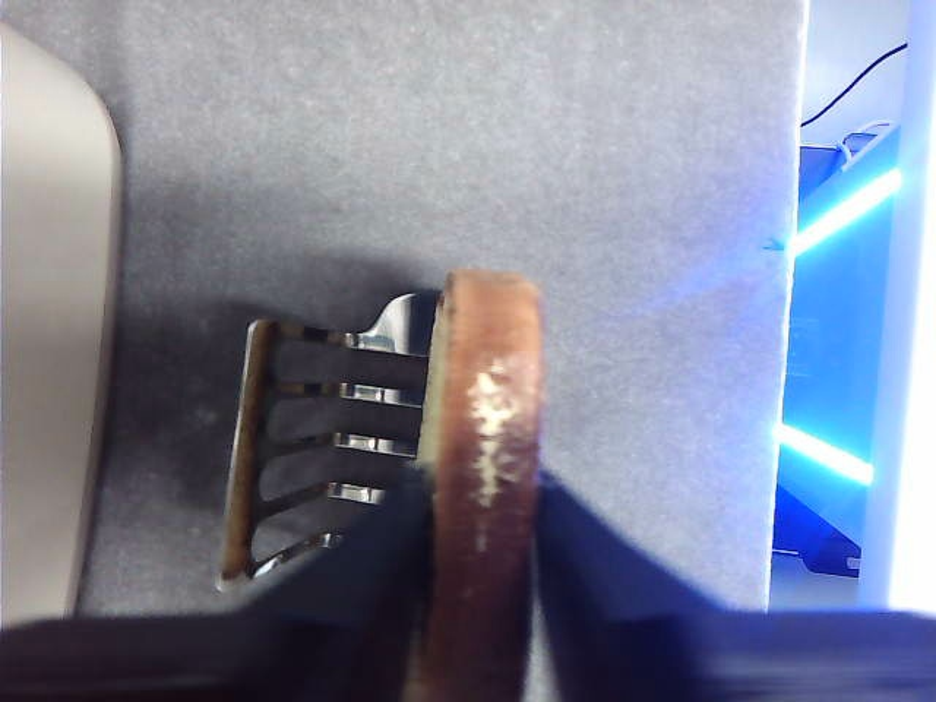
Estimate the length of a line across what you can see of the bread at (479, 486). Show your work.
Real span ~ 1.4 cm
Endpoints: (433, 484), (533, 490)
Span in the image = sqrt((533 - 433)**2 + (490 - 484)**2) = 100 px
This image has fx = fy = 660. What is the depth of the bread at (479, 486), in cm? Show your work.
Distance = focal length * real span / span in the image = 660 * 1.4 / 100 = 9.2 cm
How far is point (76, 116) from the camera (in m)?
0.223
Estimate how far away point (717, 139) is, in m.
0.246
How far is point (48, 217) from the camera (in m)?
0.208
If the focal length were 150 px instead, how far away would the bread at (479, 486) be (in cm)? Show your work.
Distance = focal length * real span / span in the image = 150 * 1.4 / 100 = 2.1 cm
